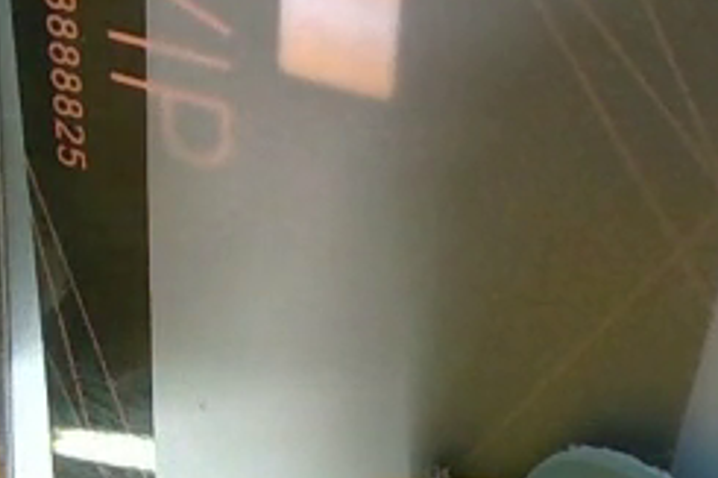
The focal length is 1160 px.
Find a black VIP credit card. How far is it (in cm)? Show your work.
Position in the image: (391, 133)
Edge pixels: (31, 153), (715, 290)
Apparent span = √((715 - 31)² + (290 - 153)²) = 698 px
Actual span ≈ 5.1 cm
Distance = focal length × actual span / apparent span = 1160 × 5.1 / 698 = 8.5 cm
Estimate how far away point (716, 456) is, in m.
0.078
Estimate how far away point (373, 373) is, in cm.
8.6
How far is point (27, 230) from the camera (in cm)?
9.2
